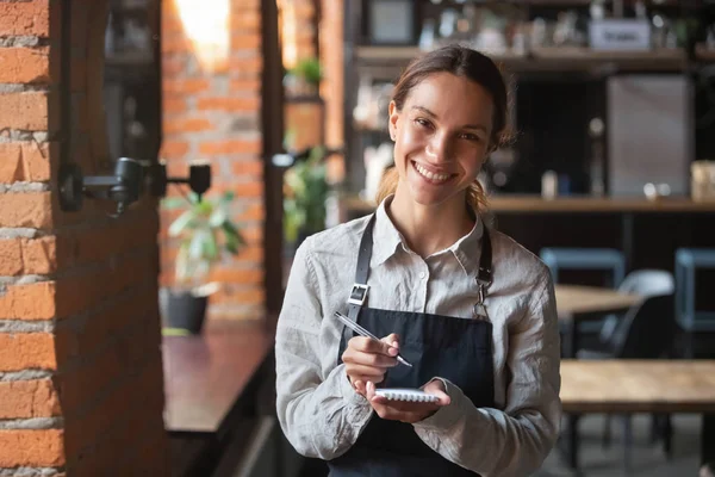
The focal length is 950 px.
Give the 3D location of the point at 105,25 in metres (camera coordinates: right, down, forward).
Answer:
(-0.45, -0.38, 1.69)

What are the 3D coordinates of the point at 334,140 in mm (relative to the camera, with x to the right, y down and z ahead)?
(-232, -980, 9492)

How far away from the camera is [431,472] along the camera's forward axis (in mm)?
1434

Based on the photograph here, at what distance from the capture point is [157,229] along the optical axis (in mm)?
2096

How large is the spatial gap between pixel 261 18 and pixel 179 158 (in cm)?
68

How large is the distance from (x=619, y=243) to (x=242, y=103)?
4.25 m

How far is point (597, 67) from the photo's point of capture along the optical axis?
7961 mm

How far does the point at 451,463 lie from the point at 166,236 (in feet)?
9.18

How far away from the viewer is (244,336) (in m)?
3.60

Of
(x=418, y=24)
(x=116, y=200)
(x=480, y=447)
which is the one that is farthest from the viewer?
(x=418, y=24)

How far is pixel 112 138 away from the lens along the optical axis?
1779 mm

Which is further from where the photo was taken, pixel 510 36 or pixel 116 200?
pixel 510 36

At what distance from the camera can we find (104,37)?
1.68 m

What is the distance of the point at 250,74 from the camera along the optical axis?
3918mm

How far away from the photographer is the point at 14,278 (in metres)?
1.45

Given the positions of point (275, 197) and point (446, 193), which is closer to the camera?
point (446, 193)

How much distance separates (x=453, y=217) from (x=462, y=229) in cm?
2

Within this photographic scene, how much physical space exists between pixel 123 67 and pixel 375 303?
77 cm

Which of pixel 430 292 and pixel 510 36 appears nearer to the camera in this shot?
pixel 430 292

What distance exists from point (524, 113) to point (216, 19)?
16.7 ft

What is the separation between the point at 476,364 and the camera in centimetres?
143

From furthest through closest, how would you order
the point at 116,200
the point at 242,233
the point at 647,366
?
the point at 242,233 → the point at 647,366 → the point at 116,200

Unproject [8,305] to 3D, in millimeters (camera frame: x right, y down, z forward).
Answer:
(-530, 102, 1449)
